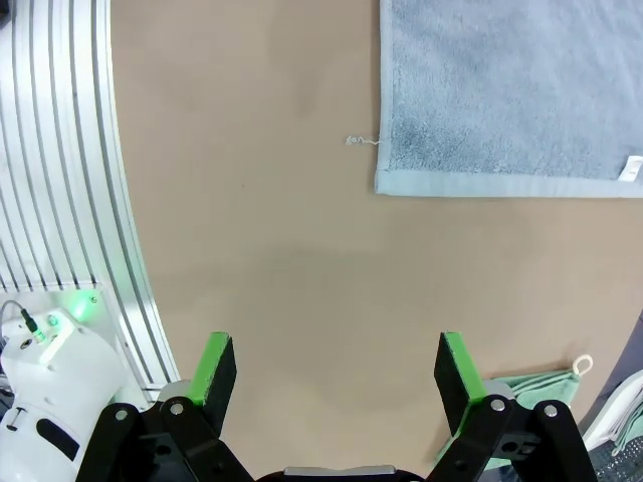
**Question:** Next, the distance between the spot at [542, 126] and the spot at [105, 432]. [cm] Tell me briefly.
**Answer:** Roughly 32.1 centimetres.

**Question:** i need the depth for the spot at [542, 126]
[cm] Tell me briefly.
**Answer:** Estimated at 24.4 centimetres.

**Question:** How far away from the viewer does the spot at [119, 203] sit (cm)? Answer in a sentence.
**Answer:** The camera is 36.3 centimetres from the spot at [119, 203].

**Question:** please estimate depth for the spot at [24, 264]
[cm] Answer in a sentence.
**Answer:** I'd estimate 37.5 centimetres.

**Question:** what is distance of the spot at [105, 432] to the camera
[cm] Answer in a sentence.
**Answer:** The camera is 7.5 centimetres from the spot at [105, 432].

**Question:** The spot at [24, 264] from the spot at [119, 203], distance (cm)? Tell me briefly.
**Answer:** Estimated: 19.1 centimetres.

**Question:** The spot at [52, 396] — depth (cm)? Tell me briefly.
**Answer:** Approximately 31.2 centimetres.

**Question:** Determine whether the spot at [371, 17] is located at a distance greater than 30 centimetres from the camera.
**Answer:** Nope

